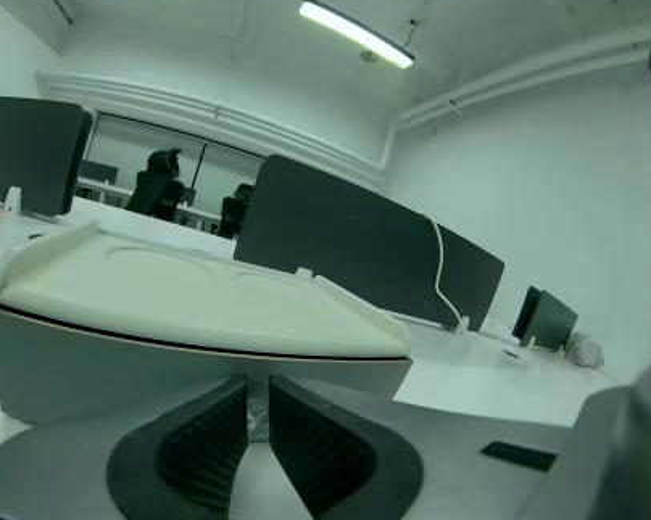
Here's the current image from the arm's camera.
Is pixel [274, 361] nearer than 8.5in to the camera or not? yes
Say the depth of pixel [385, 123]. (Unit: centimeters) roughly 353.3cm
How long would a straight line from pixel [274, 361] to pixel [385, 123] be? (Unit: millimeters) roughly 4144mm
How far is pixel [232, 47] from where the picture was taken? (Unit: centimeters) roughly 228.1cm
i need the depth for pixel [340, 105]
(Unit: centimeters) roughly 320.1cm
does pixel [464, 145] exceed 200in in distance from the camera no
